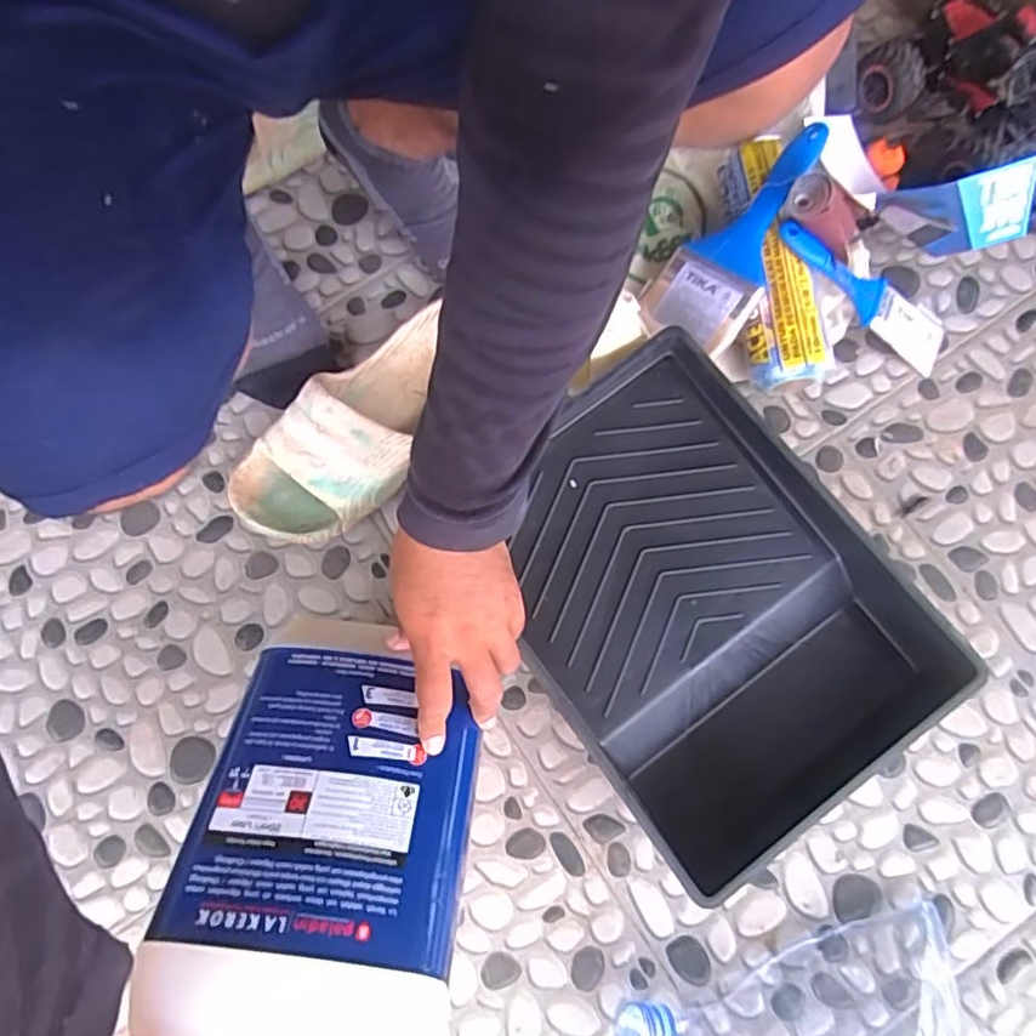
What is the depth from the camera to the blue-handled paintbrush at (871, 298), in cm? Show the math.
Opposite edges: (780, 224), (938, 356)
Physical size across the line of sight: about 18.7 cm
Apparent size = sqrt((938 - 780)^2 + (356 - 224)^2) = 206 px
Focal length: about 690 px
Depth = focal length * physical size / apparent size = 690 * 18.7 / 206 = 62.6 cm
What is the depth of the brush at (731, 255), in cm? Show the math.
Opposite edges: (818, 122), (654, 333)
Physical size across the line of sight: about 23.6 cm
Apparent size = sqrt((818 - 654)^2 + (333 - 122)^2) = 267 px
Depth = focal length * physical size / apparent size = 690 * 23.6 / 267 = 61.0 cm
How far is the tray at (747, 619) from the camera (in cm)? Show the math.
Opposite edges: (557, 425), (858, 788)
Physical size across the line of sight: about 39.5 cm
Apparent size = sqrt((858 - 557)^2 + (788 - 425)^2) = 472 px
Depth = focal length * physical size / apparent size = 690 * 39.5 / 472 = 57.7 cm
